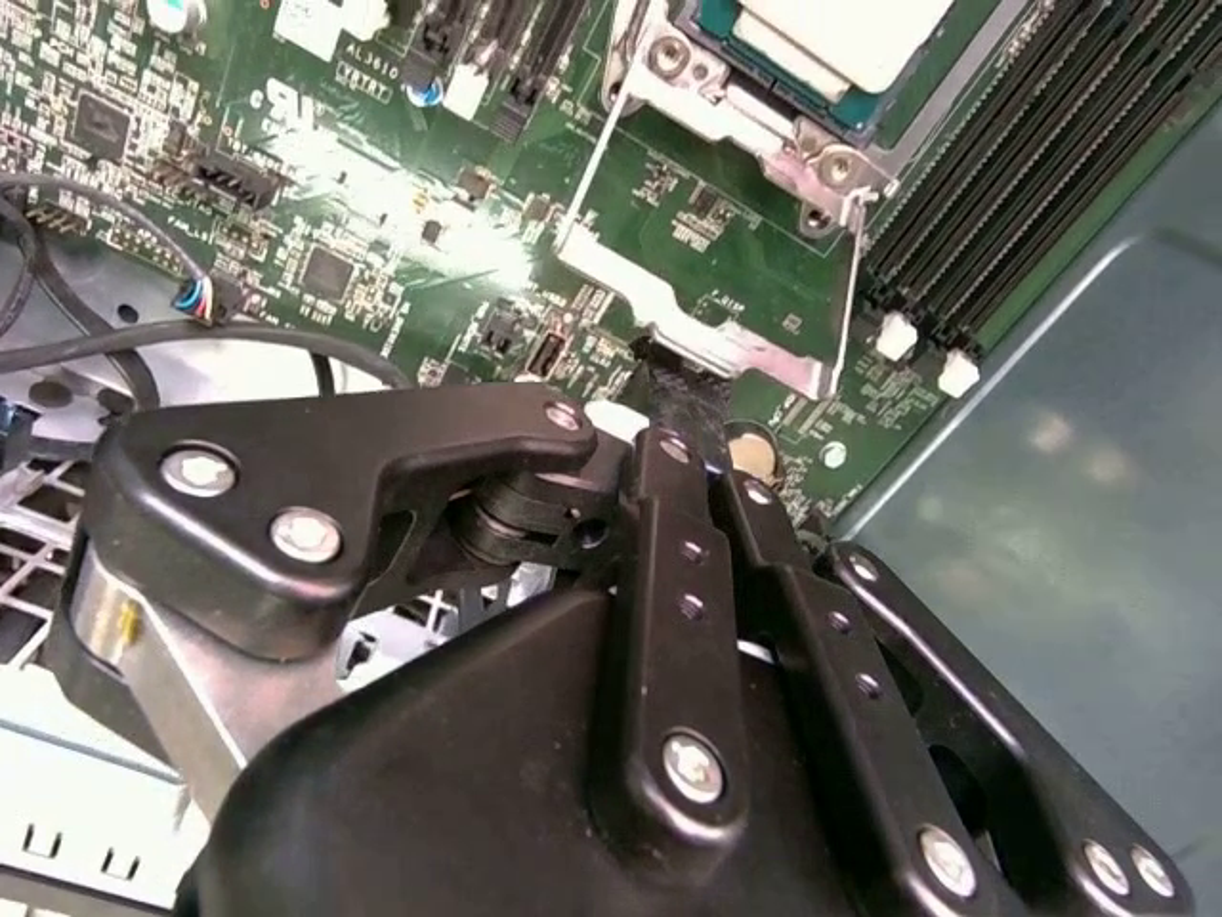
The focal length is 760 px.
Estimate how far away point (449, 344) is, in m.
0.205
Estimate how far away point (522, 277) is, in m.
0.195
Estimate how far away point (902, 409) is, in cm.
21.4
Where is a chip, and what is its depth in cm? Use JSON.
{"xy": [100, 128], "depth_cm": 17.6}
